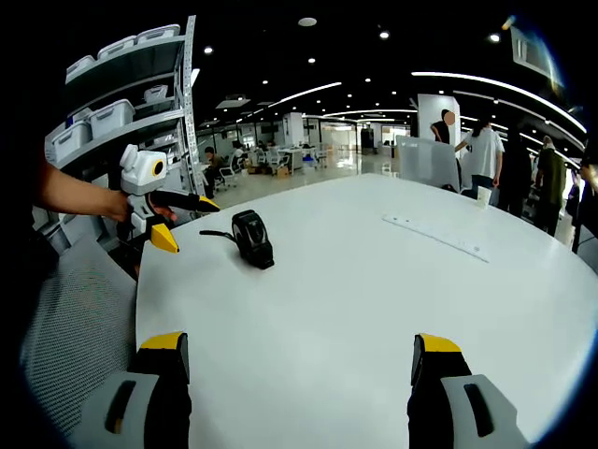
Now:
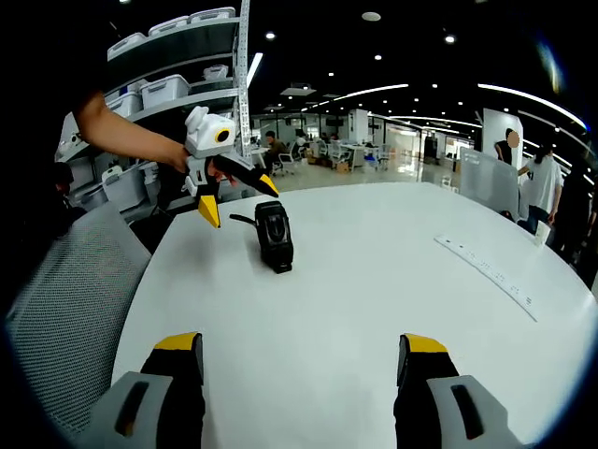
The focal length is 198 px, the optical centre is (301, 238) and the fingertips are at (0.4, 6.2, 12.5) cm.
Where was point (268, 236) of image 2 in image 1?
[250, 239]
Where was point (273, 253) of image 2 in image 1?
[256, 253]
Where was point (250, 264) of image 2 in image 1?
[236, 267]
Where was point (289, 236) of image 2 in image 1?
[266, 236]
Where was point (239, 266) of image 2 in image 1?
[226, 271]
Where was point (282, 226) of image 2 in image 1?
[261, 229]
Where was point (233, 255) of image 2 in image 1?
[217, 263]
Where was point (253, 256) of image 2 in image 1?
[236, 260]
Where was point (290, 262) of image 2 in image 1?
[271, 258]
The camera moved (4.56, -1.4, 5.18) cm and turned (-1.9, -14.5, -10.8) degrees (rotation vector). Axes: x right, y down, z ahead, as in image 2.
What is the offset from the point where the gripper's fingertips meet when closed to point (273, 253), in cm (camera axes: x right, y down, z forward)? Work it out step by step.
In image 1: (256, 253)
Lens distortion: small
Corrected for the turn = (256, 253) rotated by (1.9, 14.5, 10.8) degrees = (305, 242)
Disparity in x = 305 − 273 = 32 px
Pixels from centre = 305 − 301 = 4 px
Depth = (focal length × move right − pixels from centre × move ahead) / disparity = (198 × 4.56 − 4 × 5.18) / 32 = (902.88 − 20.72) / 32 = 882.16 / 32 = 27.6 cm
Right of the camera = (x − centre x) × depth / focal length = (273 − 301) × 27.6 / 198 = -3.9 cm
Down from the camera = (y − centre y) × depth / focal length = (253 − 238) × 27.6 / 198 = 2.1 cm
Offset = (right, down, depth) − fingertips = (-3.9, 2.1, 27.6) − (0.4, 6.2, 12.5) = (-4.3, -4.1, 15.1) cm
Would closing now pinch that exact spot? no
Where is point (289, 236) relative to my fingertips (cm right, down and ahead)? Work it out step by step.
In image 1: (266, 236)
Lens distortion: small
Corrected for the turn = (266, 236) rotated by (1.9, 14.5, 10.8) degrees = (318, 228)
Disparity in x = 318 − 289 = 29 px
Pixels from centre = 318 − 301 = 17 px
Depth = (focal length × move right − pixels from centre × move ahead) / disparity = (198 × 4.56 − 17 × 5.18) / 29 = (902.88 − 88.06) / 29 = 814.82 / 29 = 28.1 cm
Right of the camera = (x − centre x) × depth / focal length = (289 − 301) × 28.1 / 198 = -1.7 cm
Down from the camera = (y − centre y) × depth / focal length = (236 − 238) × 28.1 / 198 = -0.3 cm
Offset = (right, down, depth) − fingertips = (-1.7, -0.3, 28.1) − (0.4, 6.2, 12.5) = (-2.1, -6.5, 15.6) cm
Would closing now pinch that exact spot? no
